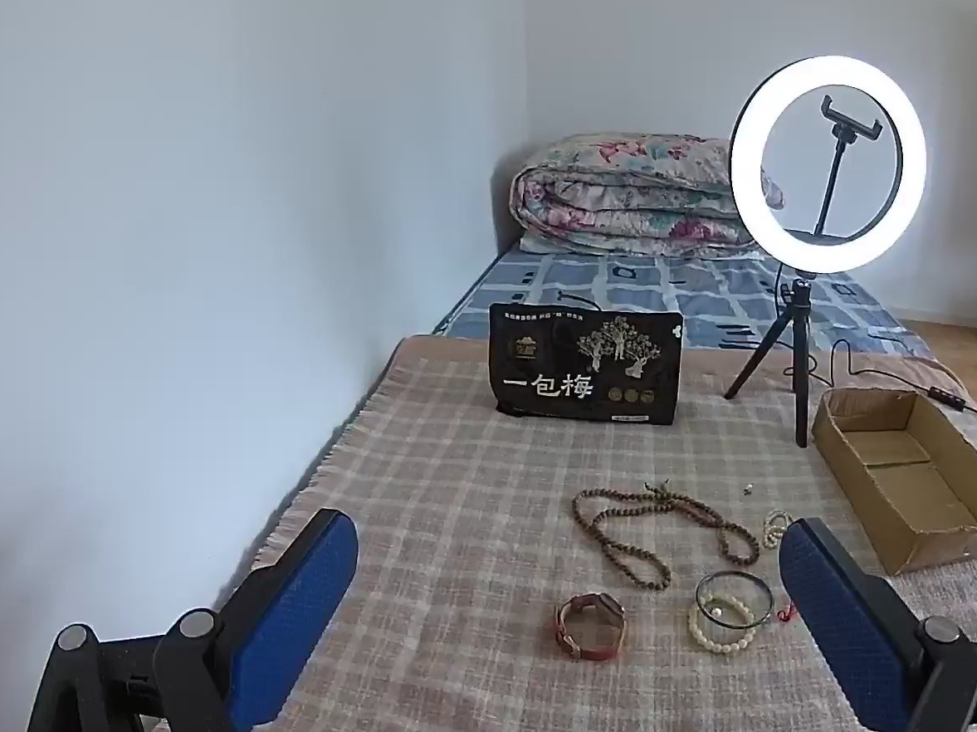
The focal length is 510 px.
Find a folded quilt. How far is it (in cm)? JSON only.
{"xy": [628, 197], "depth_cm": 131.4}
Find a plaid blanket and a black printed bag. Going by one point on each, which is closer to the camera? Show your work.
Plaid blanket: pixel (436, 480), depth ~ 54.5 cm
Black printed bag: pixel (587, 368), depth ~ 62.8 cm
Compare the depths: 54.5 < 62.8
Closer: plaid blanket
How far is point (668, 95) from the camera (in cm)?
158.2
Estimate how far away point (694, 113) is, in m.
1.600
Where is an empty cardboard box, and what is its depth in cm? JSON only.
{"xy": [915, 480], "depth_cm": 50.5}
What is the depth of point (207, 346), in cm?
39.0
